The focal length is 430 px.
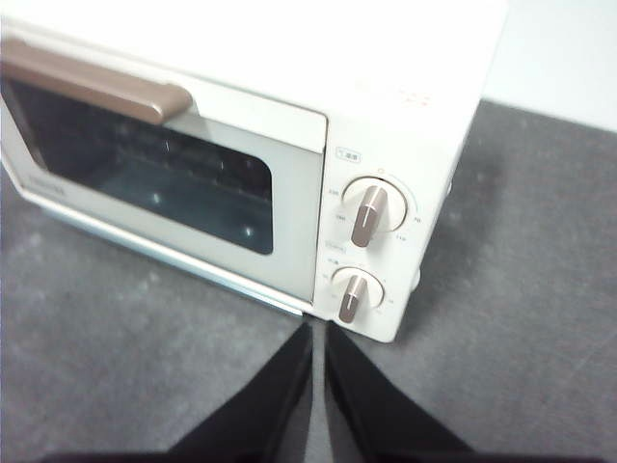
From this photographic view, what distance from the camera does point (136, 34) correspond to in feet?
0.83

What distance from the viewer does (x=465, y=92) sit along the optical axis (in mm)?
226

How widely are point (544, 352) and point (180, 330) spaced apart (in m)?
0.29

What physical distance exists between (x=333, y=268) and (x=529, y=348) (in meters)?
0.19

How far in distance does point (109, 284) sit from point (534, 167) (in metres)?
0.49

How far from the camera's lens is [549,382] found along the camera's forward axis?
0.34 m

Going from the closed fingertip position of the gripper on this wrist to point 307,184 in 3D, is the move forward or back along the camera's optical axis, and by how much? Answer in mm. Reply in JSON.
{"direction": "forward", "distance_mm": 129}

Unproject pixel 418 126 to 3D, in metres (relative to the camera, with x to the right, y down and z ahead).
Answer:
(0.047, -0.048, 0.200)

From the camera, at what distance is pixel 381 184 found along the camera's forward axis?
0.23 m

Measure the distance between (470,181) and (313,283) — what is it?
0.29 meters

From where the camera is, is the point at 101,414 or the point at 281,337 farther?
the point at 281,337

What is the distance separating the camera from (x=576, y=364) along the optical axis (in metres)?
0.35

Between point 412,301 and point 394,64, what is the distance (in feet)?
0.70

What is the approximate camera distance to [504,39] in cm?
58.8

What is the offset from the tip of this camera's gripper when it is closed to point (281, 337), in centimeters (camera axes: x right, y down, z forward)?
(-2.9, 5.7, 22.8)

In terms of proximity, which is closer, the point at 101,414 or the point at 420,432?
the point at 420,432

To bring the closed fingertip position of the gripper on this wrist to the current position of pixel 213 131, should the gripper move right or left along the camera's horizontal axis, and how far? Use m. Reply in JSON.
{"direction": "left", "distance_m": 0.061}

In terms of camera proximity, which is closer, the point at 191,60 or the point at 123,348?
the point at 191,60

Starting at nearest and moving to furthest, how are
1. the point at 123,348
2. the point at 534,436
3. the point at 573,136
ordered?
the point at 534,436 → the point at 123,348 → the point at 573,136

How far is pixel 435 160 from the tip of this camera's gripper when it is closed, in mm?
117

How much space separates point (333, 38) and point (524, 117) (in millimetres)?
465

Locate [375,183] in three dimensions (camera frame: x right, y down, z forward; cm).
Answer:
(3.1, -2.4, 22.8)

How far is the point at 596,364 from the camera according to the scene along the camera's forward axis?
0.35 m

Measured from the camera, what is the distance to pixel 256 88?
22.1cm

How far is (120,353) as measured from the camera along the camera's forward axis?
1.089ft

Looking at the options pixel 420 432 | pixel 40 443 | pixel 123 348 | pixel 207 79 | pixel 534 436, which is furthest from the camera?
pixel 123 348

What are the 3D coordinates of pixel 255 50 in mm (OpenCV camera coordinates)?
(-34, -101, 245)
